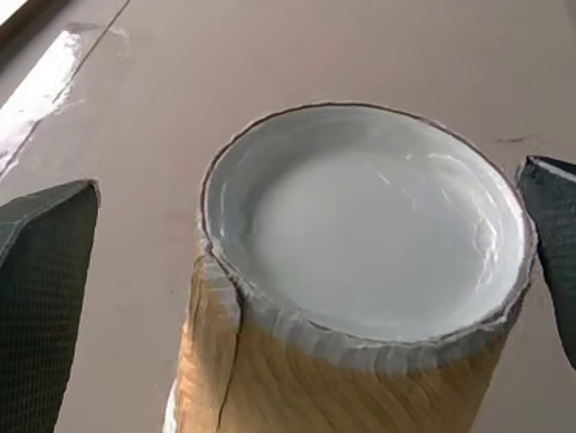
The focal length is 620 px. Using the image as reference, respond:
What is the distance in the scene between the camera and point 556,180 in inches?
3.62

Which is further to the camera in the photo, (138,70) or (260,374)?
(138,70)

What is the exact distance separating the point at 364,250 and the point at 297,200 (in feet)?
0.049

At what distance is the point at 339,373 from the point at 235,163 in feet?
0.132

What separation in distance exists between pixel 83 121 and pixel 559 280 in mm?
297

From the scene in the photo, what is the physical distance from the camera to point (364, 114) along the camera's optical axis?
120mm

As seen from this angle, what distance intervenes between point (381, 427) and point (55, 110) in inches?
11.66

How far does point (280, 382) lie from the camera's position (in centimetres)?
9.7

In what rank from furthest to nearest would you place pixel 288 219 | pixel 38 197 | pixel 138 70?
pixel 138 70 > pixel 288 219 > pixel 38 197

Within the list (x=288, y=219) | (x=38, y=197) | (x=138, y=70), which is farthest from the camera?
(x=138, y=70)

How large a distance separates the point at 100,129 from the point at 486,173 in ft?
0.879

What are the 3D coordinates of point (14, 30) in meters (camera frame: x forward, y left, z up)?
(0.376, 0.177, 0.120)

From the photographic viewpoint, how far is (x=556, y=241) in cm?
9.2

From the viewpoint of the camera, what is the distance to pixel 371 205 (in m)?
0.110

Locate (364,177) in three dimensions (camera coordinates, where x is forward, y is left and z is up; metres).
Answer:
(0.114, -0.014, 0.007)

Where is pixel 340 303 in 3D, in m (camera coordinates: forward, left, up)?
(0.095, -0.008, -0.013)

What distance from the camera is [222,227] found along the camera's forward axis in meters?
0.101

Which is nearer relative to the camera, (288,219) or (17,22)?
(288,219)

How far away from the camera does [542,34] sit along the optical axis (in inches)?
18.65

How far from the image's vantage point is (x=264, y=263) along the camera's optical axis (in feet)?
0.325

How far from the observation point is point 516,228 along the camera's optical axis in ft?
0.322

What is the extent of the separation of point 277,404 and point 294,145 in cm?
4.6
